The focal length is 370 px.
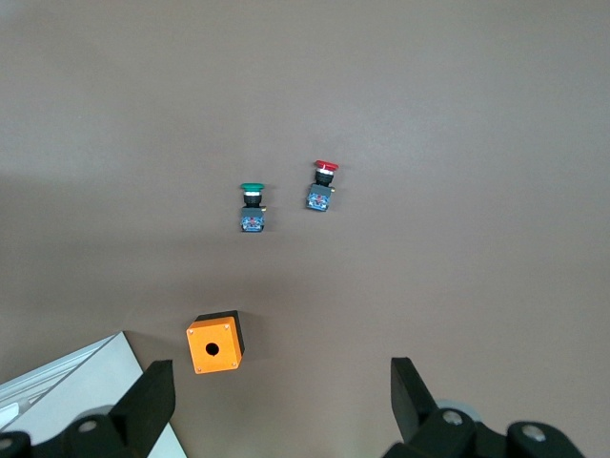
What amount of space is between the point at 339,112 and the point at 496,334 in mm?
471

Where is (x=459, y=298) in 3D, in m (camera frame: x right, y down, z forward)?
(0.265, 0.118, 0.639)

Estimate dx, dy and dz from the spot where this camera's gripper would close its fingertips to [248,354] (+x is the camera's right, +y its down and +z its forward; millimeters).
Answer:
(-95, 163, 498)

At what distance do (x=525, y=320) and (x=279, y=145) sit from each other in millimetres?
523

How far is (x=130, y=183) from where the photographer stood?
62.1 centimetres

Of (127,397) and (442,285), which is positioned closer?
(127,397)

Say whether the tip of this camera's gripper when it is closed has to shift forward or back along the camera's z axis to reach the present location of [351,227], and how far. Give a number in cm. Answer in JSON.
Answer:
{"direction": "forward", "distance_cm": 46.2}

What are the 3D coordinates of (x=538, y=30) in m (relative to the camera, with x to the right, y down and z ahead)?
(0.363, -0.314, 0.573)

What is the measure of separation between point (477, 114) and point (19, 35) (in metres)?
0.751

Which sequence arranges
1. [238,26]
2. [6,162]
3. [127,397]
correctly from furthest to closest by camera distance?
1. [6,162]
2. [238,26]
3. [127,397]

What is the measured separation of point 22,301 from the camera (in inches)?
25.72

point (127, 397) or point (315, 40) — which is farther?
point (315, 40)

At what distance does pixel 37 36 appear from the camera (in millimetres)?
591

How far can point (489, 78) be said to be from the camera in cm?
58.6

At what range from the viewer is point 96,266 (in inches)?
25.31

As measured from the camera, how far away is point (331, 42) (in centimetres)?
58.3

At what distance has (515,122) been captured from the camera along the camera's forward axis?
0.595m

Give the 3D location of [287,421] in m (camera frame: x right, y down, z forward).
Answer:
(-0.037, 0.353, 0.679)

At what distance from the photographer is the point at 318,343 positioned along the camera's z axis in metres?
0.656

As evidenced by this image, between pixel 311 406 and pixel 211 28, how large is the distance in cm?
67.2

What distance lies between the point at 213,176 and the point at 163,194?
9.0cm

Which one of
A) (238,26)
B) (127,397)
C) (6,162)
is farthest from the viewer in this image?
(6,162)

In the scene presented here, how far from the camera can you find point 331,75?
59.1cm

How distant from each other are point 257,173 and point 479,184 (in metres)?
0.370

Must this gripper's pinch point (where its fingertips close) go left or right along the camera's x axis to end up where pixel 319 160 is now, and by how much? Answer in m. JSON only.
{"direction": "right", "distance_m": 0.031}

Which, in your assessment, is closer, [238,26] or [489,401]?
[238,26]

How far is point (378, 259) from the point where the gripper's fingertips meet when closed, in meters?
0.487
